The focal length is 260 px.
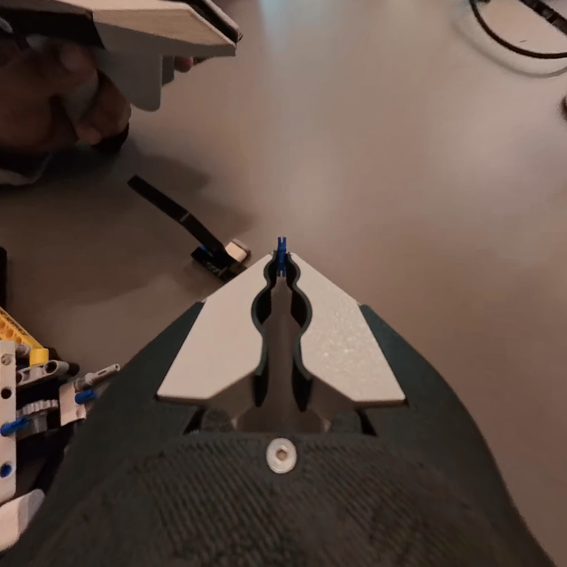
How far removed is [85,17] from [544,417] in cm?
28.8

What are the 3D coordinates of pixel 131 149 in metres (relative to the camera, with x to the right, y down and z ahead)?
(-0.133, -0.118, 0.223)

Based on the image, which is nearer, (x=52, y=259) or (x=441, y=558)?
(x=441, y=558)

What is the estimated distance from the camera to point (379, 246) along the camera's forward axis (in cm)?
17.3

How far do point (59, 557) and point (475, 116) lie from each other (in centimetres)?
30.7

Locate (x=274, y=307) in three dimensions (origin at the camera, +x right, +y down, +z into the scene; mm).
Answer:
(-6, 15, 164)

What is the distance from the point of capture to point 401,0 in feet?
0.882

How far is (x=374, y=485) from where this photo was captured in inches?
1.85

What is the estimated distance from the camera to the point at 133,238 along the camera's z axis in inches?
7.49

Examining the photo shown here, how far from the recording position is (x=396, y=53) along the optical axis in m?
0.240

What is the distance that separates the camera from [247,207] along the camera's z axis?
0.631ft

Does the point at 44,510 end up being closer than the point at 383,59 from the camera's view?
Yes

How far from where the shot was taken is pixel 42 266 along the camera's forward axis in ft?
0.614

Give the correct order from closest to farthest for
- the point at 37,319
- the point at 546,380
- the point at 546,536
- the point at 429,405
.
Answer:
the point at 429,405
the point at 546,536
the point at 546,380
the point at 37,319

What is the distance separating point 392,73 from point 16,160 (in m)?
0.330

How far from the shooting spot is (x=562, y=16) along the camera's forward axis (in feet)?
0.793

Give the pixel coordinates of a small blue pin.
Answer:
(281,252)

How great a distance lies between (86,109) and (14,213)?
0.344 ft
